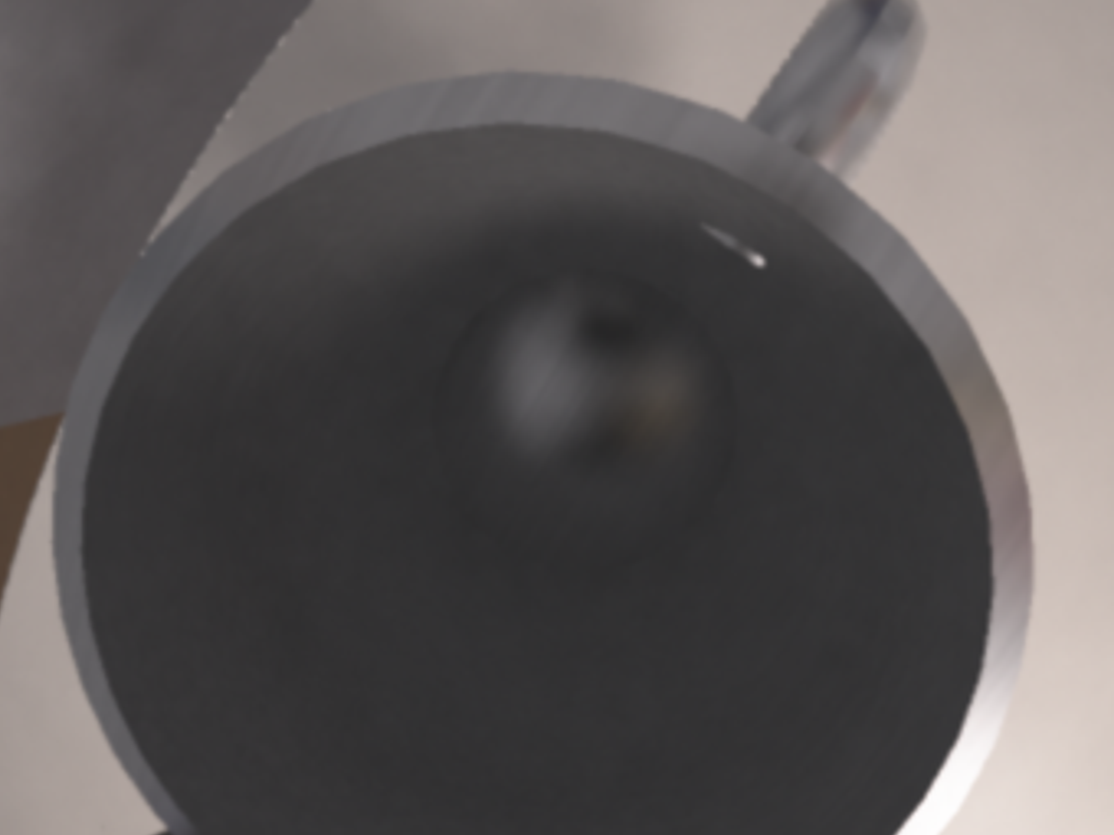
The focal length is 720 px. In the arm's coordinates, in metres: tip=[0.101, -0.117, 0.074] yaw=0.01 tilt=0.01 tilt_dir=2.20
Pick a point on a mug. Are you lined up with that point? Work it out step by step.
Mug: pixel (535, 535)
Going straight down, the gripper lands at: (572, 639)
Error right in the image ≈ -0.007 m
Error up in the image ≈ 0.025 m
Image right, in the arm's axes = (cos(yaw), sin(yaw)) = (cos(0.01), sin(0.01)) = (1.000, 0.010)
Image up, in the arm's axes = (-sin(yaw), cos(yaw)) = (-0.010, 1.000)
Move = error right · image right + error up · image up = -0.007 · (1.000, 0.010) + 0.025 · (-0.010, 1.000) = (-0.007, 0.025) m
Target = tip + move = (0.101, -0.117) + (-0.007, 0.025) = (0.094, -0.092) m
Length of the move = √((-0.007)² + 0.025²) = 0.026 m
Lined up (within 0.02 m)? 0.026 ≥ 0.02, so no
